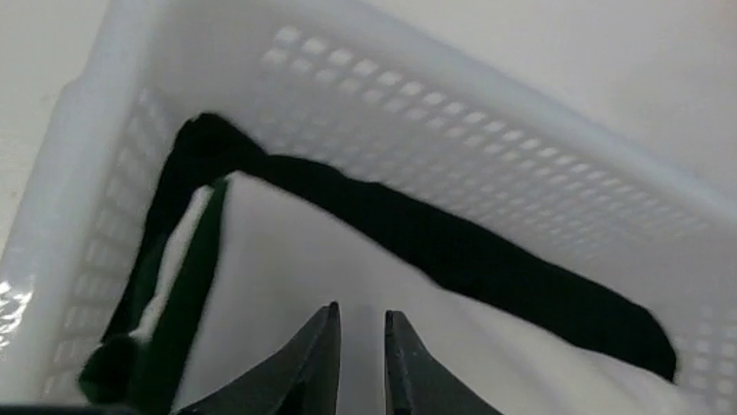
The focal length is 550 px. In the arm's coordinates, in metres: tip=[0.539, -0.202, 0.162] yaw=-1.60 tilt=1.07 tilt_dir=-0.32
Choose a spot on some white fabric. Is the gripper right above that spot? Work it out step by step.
White fabric: pixel (292, 260)
Where the gripper would land: (244, 319)
Error right in the picture ≈ -0.010 m, ignoring height (the point only appears right of the landing spot because of the viewpoint)
Error up in the picture ≈ 0.019 m
Picture right, in the arm's axes = (cos(yaw), sin(yaw)) = (cos(-1.60), sin(-1.60)) = (-0.029, -1.000)
Picture up, in the arm's axes = (-sin(yaw), cos(yaw)) = (1.000, -0.029)
Move = error right × picture right + error up × picture up = -0.010 × (-0.029, -1.000) + 0.019 × (1.000, -0.029) = (0.019, 0.009) m
Goal = tip + move = (0.539, -0.202) + (0.019, 0.009) = (0.558, -0.193) m
Distance to move = √(0.019² + 0.009²) = 0.021 m
Lined up (within 0.02 m)? 0.021 ≥ 0.02, so no
